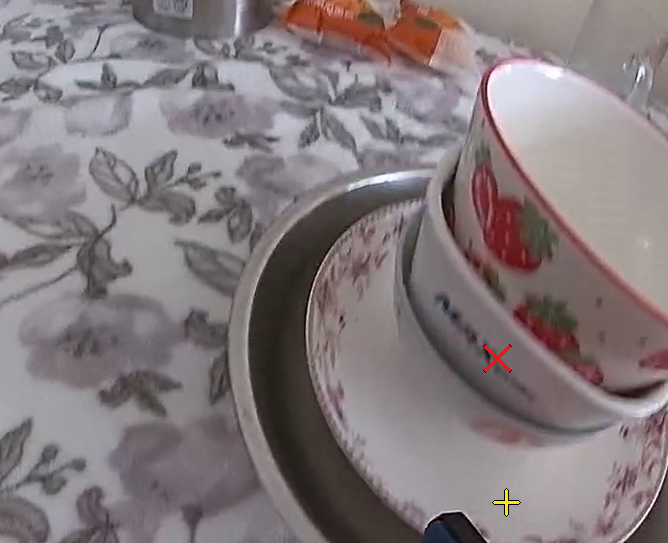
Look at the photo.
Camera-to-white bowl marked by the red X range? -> Approximately 6.6 inches.
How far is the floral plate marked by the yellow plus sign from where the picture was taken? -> Approximately 8.8 inches.
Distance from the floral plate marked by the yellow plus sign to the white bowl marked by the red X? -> Approximately 3.5 inches.
